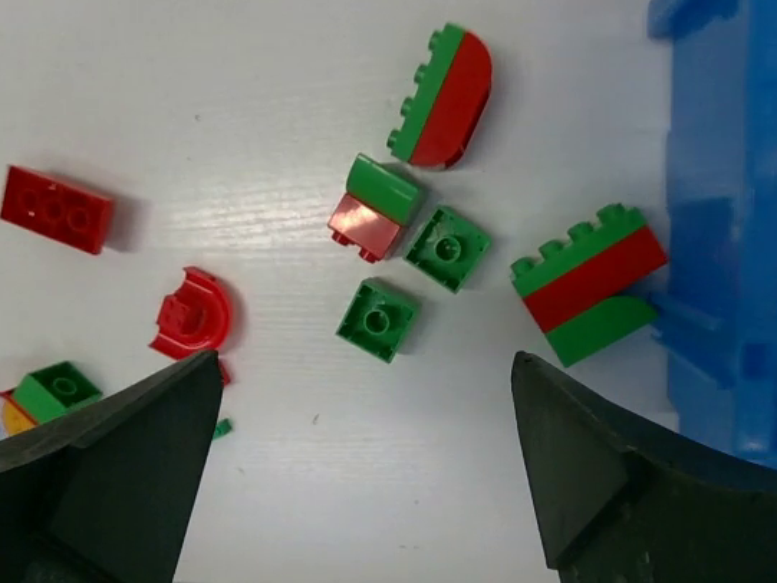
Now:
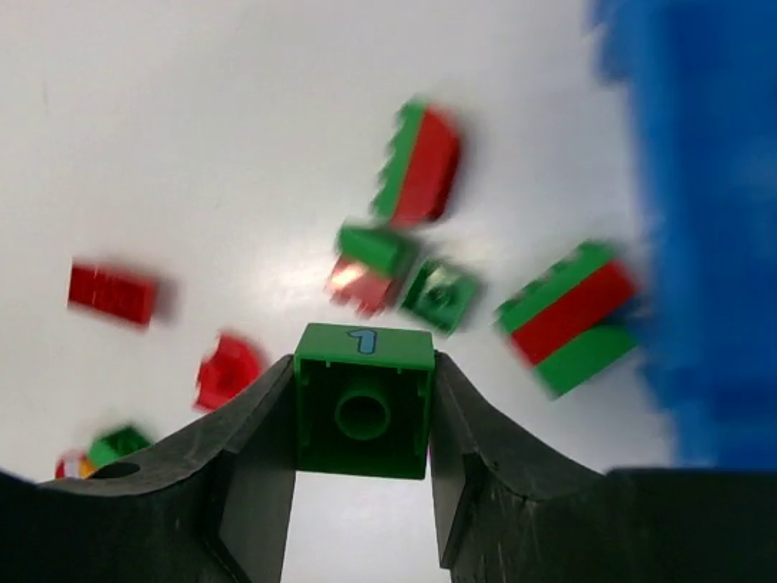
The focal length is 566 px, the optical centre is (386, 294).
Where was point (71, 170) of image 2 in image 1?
[11, 56]
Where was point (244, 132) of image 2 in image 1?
[236, 38]
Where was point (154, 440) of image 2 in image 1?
[99, 380]
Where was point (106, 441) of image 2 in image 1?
[38, 383]
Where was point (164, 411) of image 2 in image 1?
[113, 351]
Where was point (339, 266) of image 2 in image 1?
[343, 206]
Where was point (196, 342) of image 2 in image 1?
[159, 275]
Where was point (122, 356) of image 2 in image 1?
[66, 284]
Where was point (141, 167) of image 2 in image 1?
[103, 64]
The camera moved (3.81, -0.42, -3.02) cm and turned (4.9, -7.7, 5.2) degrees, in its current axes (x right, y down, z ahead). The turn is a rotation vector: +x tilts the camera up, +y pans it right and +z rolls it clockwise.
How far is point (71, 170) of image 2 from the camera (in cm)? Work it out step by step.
Same point in image 1: (11, 56)
Lens distortion: small
With the camera's turn undone = (11, 56) rotated by (-4.9, 7.7, -5.2) degrees = (105, 154)
Parallax in x = 105 - 71 = 34 px
Pixels from centre = 105 - 386 = -281 px
Depth = (focal length · move right - pixels from centre · move ahead) / parallax = (566 · 3.81 - (-281) · (-3.02)) / 34 = (2156.46 - 848.62) / 34 = 1307.84 / 34 = 38.5 cm
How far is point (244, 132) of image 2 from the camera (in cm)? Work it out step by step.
Same point in image 1: (236, 38)
Lens distortion: small
With the camera's turn undone = (236, 38) rotated by (-4.9, 7.7, -5.2) degrees = (300, 111)
Parallax in x = 300 - 244 = 56 px
Pixels from centre = 300 - 386 = -86 px
Depth = (focal length · move right - pixels from centre · move ahead) / parallax = (566 · 3.81 - (-86) · (-3.02)) / 56 = (2156.46 - 259.72) / 56 = 1896.74 / 56 = 33.9 cm
